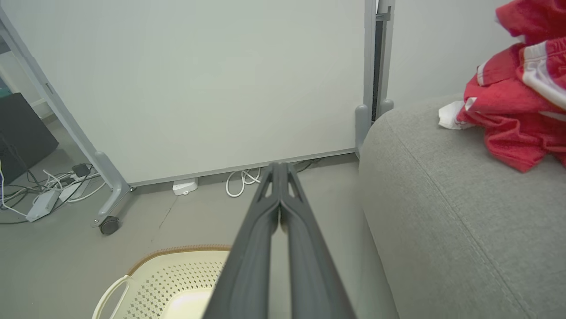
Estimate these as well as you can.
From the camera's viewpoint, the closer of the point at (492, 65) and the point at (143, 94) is the point at (492, 65).
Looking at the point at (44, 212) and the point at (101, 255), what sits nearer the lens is the point at (101, 255).
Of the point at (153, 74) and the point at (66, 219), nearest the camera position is the point at (153, 74).
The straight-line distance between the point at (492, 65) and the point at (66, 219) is 139.3 cm.
